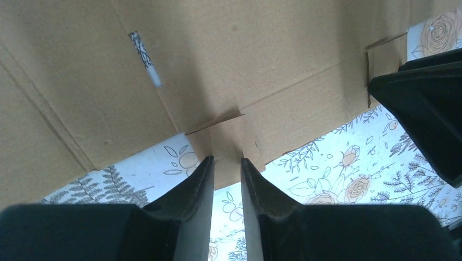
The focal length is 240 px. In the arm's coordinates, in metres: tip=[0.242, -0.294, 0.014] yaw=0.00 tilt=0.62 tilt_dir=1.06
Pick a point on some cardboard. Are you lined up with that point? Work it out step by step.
Cardboard: pixel (259, 56)
Going straight down, the gripper lands at: (225, 158)
Error right in the picture: about 0.021 m
Error up in the picture: about 0.064 m
Picture right, in the arm's axes = (cos(yaw), sin(yaw)) = (cos(0.00), sin(0.00)) = (1.000, 0.000)
Picture up, in the arm's axes = (-sin(yaw), cos(yaw)) = (0.000, 1.000)
Move = error right * picture right + error up * picture up = 0.021 * (1.000, 0.000) + 0.064 * (0.000, 1.000) = (0.021, 0.064) m
New position = tip + move = (0.242, -0.294) + (0.021, 0.064) = (0.263, -0.230) m
Length of the move = sqrt(0.021^2 + 0.064^2) = 0.067 m
Lined up (within 0.02 m)? 0.067 >= 0.02, so no
